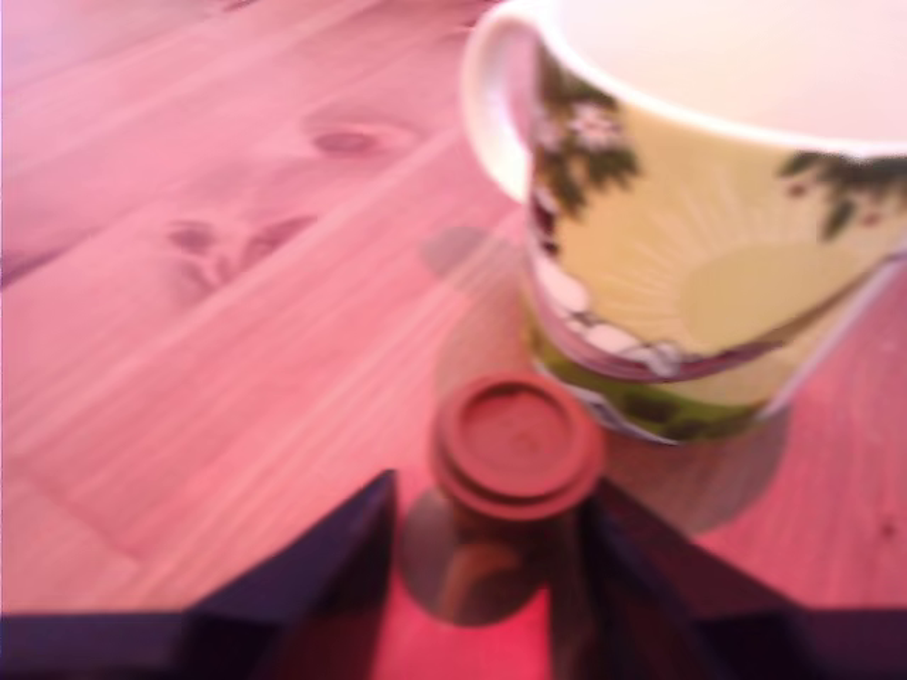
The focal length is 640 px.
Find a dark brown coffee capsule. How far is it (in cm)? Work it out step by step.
Location: (516, 448)
Opposite edges: (432, 446), (603, 446)
Apparent size = 603 - 432 = 171 px
Physical size ≈ 3.1 cm
Distance = focal length · physical size / apparent size = 640 · 3.1 / 171 = 11.6 cm
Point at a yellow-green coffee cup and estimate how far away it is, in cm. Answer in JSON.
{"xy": [680, 284], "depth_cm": 11.0}
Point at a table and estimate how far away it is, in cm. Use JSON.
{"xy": [214, 356], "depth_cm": 16.1}
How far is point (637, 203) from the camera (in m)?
0.10
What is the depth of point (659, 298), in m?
0.11
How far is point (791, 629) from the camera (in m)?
0.05
